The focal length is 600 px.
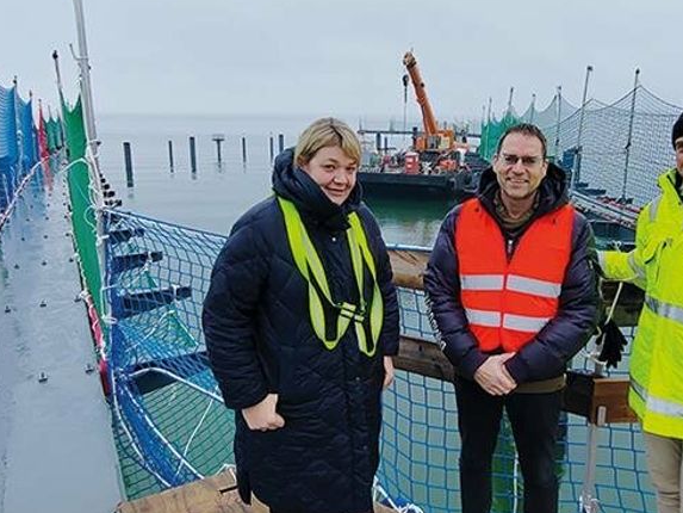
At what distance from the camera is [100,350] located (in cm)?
366

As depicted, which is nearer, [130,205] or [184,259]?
[184,259]

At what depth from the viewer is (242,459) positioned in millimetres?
1697

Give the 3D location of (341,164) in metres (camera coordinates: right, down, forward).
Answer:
(0.00, -0.24, 1.60)

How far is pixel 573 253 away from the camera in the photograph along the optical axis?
67.2 inches

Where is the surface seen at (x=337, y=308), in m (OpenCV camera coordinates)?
(-0.01, 0.14, 1.63)

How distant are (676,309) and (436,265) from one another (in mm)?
688

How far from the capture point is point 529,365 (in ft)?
5.45

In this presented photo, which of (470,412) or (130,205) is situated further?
(130,205)

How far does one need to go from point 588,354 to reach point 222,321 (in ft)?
4.24

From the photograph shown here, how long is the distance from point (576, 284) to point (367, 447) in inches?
30.0

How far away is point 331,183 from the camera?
63.8 inches

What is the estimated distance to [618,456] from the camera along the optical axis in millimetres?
5906

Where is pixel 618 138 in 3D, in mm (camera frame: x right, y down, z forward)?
(7535, -3190, 16092)

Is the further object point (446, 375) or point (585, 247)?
point (446, 375)

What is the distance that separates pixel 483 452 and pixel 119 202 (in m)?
3.25

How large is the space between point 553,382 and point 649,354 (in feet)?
0.94

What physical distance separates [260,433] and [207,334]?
31 centimetres

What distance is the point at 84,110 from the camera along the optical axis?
13.0 feet

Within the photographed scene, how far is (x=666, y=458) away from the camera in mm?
1693

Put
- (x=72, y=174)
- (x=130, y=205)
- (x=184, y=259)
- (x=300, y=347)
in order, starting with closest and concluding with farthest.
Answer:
(x=300, y=347)
(x=184, y=259)
(x=72, y=174)
(x=130, y=205)

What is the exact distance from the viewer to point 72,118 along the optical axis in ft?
19.9

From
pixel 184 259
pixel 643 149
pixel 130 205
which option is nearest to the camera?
pixel 184 259
